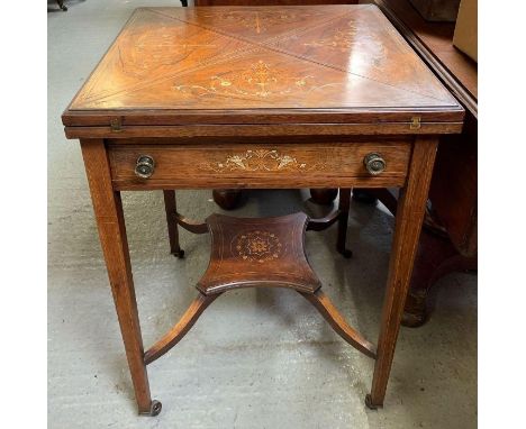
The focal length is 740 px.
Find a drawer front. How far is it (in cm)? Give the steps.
Location: (259, 165)
Endpoints: (112, 165), (407, 163)
Size in pixels = √((407 − 112)² + (165 − 163)²) = 295 px
Physical size ≈ 42.7 cm
Distance = focal length × physical size / size in pixels = 740 × 42.7 / 295 = 107.1 cm
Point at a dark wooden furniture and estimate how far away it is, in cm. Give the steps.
Location: (261, 127)
Endpoints: (69, 137), (463, 113)
Size in pixels = √((463 − 69)² + (137 − 113)²) = 395 px
Physical size ≈ 57.7 cm
Distance = focal length × physical size / size in pixels = 740 × 57.7 / 395 = 108.1 cm
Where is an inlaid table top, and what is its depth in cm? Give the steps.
Location: (259, 69)
Endpoints: (93, 72), (427, 69)
Size in pixels = √((427 − 93)² + (72 − 69)²) = 334 px
Physical size ≈ 51.6 cm
Distance = focal length × physical size / size in pixels = 740 × 51.6 / 334 = 114.3 cm
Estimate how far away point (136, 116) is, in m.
1.015
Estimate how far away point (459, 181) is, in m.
1.276
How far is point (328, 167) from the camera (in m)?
1.080
